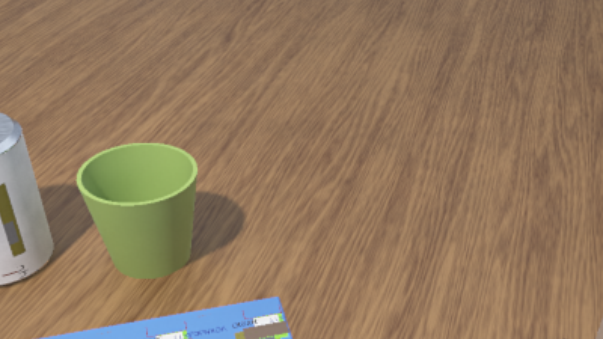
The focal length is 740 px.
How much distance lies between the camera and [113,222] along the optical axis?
1.743ft

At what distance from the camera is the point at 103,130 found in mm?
758

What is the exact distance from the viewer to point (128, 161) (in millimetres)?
587

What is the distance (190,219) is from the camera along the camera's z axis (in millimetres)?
563

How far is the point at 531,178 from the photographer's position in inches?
26.92

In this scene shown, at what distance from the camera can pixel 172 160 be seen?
0.584 meters

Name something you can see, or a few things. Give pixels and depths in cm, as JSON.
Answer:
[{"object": "cup", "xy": [142, 226], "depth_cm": 53.2}]

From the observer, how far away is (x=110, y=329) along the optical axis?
42.9 centimetres

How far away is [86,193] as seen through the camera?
53.0 centimetres
